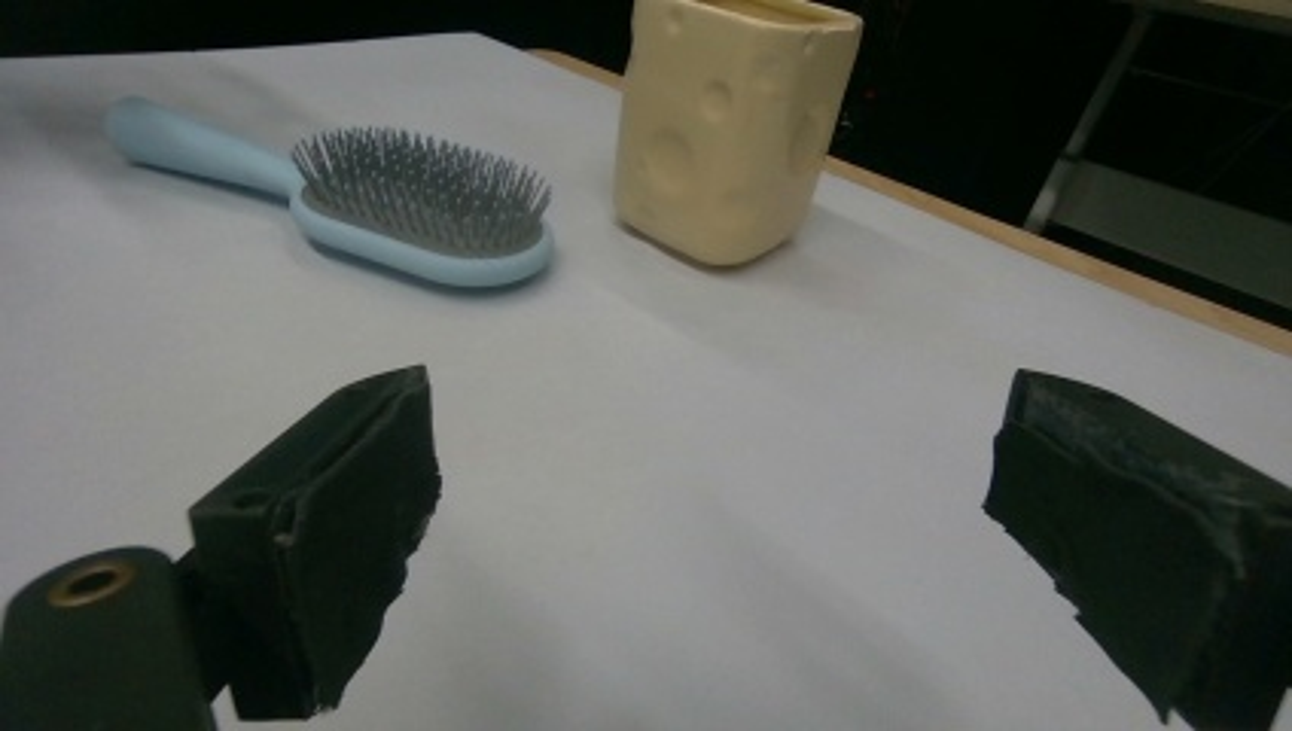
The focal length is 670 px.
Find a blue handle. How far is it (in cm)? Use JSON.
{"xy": [159, 138], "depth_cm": 30.6}
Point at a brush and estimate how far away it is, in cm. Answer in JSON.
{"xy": [428, 205], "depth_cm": 26.9}
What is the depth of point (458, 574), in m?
0.172
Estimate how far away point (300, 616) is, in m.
0.061
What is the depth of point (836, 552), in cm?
19.4
